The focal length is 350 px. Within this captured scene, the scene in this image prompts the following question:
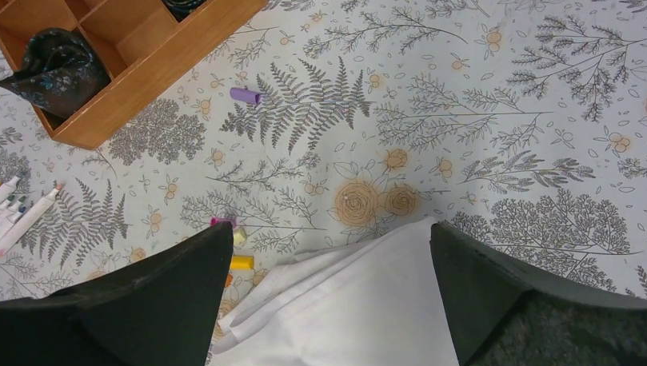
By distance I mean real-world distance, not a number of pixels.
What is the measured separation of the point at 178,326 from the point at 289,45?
0.326m

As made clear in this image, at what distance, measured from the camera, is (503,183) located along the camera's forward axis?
0.301 metres

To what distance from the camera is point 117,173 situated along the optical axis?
387mm

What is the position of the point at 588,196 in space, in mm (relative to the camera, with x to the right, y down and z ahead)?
(224, 11, 285)

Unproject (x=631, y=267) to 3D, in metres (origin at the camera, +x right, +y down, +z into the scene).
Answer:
(0.250, 0.068, 0.270)

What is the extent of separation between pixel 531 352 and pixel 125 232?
0.396 meters

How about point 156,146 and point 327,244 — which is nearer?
point 327,244

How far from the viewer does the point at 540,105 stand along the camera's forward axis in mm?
304

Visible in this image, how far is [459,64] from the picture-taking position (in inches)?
12.80

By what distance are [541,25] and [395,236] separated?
0.239 metres

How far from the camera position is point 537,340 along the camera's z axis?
70 millimetres

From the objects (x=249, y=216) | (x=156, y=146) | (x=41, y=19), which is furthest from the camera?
(x=41, y=19)

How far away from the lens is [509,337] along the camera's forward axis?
8.0 cm

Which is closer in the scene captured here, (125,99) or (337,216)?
(337,216)

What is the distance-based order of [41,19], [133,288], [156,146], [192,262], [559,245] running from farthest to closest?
[41,19] → [156,146] → [559,245] → [192,262] → [133,288]

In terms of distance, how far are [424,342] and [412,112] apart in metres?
0.201

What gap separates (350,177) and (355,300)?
0.372ft

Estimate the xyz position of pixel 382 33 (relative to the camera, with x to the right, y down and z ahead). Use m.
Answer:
(0.059, -0.150, 0.346)

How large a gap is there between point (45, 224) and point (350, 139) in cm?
35.9

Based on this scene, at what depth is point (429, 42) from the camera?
33.5cm

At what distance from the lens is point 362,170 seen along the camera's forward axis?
0.330 m

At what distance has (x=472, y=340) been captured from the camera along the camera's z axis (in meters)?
0.102

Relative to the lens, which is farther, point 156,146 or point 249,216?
point 156,146
